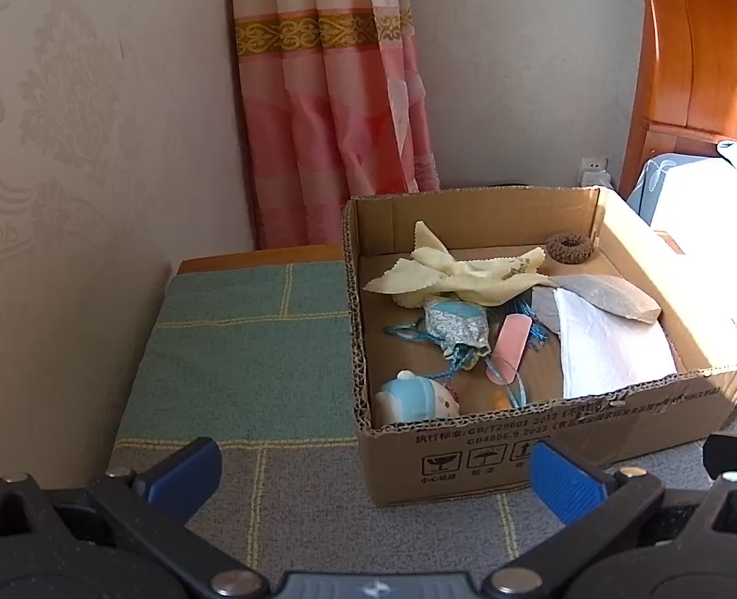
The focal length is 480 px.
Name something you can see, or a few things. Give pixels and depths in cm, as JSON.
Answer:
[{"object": "mat", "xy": [254, 342], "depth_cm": 37.2}]

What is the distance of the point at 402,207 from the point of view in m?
0.41

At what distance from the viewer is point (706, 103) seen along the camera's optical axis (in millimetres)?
903

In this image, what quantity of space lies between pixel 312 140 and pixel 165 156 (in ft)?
1.12

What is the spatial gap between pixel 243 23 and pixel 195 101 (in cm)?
21.5

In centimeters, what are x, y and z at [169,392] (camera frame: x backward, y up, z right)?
(-33.2, -6.9, -15.0)

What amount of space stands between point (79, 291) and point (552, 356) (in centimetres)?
34.4

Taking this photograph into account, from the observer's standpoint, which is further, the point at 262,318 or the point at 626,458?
the point at 262,318

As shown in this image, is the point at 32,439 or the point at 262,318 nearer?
the point at 32,439

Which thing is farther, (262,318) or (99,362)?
(262,318)

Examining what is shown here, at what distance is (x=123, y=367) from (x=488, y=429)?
29.7 centimetres

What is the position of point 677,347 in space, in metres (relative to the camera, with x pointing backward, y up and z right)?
(-0.308, -0.033, 0.237)

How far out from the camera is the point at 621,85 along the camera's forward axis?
1.08 meters

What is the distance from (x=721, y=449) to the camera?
12.9cm

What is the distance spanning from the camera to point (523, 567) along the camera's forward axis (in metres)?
0.06

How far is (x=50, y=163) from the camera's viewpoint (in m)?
0.26

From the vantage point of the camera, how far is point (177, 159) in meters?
0.49

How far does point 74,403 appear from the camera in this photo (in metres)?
0.28
